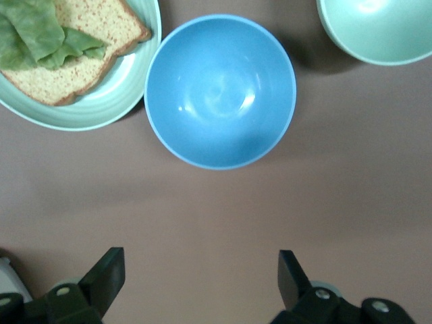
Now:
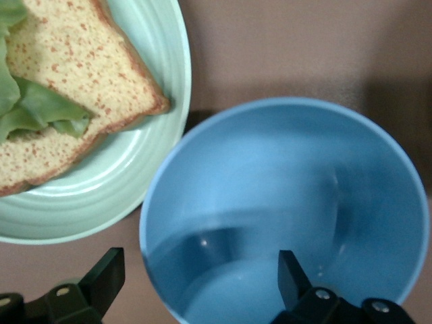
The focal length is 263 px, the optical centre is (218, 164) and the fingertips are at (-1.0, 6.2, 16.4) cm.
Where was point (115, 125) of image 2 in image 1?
[120, 49]
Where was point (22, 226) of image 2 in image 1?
[76, 123]
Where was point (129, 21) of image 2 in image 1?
out of view
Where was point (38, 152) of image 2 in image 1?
[79, 72]
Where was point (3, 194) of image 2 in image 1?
[62, 102]
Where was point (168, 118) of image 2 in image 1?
[151, 42]
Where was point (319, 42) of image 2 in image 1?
out of view
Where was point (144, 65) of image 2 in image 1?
[131, 9]
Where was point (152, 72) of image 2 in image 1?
[137, 13]
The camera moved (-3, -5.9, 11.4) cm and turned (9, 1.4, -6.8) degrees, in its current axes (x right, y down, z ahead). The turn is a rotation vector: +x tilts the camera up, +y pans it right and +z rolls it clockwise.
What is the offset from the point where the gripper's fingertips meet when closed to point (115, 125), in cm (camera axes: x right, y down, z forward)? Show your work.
Match in image 1: (120, 49)
Lens distortion: small
With the camera's turn undone = (120, 49) rotated by (-9, -1.4, 6.8) degrees = (130, 84)
Shift in y = 84 − 125 = -41 px
Pixels from centre = 84 − 164 = -80 px
Depth = (focal length × move down − pixels from centre × move ahead) / shift = (263 × (-5.9) − (-80) × 11.4) / (-41) = (-1551.7 − (-912)) / (-41) = -639.7 / (-41) = 15.6 cm
Right of the camera = (x − centre x) × depth / focal length = (115 − 218) × 15.6 / 263 = -6.1 cm
Down from the camera = (y − centre y) × depth / focal length = (125 − 164) × 15.6 / 263 = -2.3 cm
Offset = (right, down, depth) − fingertips = (-6.1, -2.3, 15.6) − (-1.0, 6.2, 16.4) = (-5.1, -8.5, -0.8) cm
If I closed now, would that point be between the fingertips? no
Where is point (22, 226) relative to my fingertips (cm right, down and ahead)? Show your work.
Match in image 1: (76, 123)
Lens distortion: small
With the camera's turn undone = (76, 123) rotated by (-9, -1.4, 6.8) degrees = (74, 148)
Shift in y = 148 − 226 = -78 px
Pixels from centre = 148 − 164 = -16 px
Depth = (focal length × move down − pixels from centre × move ahead) / shift = (263 × (-5.9) − (-16) × 11.4) / (-78) = (-1551.7 − (-182.4)) / (-78) = -1369.3 / (-78) = 17.6 cm
Right of the camera ≈ -13.3 cm
Down from the camera ≈ 4.2 cm
Offset = (right, down, depth) − fingertips = (-13.3, 4.2, 17.6) − (-1.0, 6.2, 16.4) = (-12.3, -2.0, 1.2) cm
If I closed now, would that point be between the fingertips? no
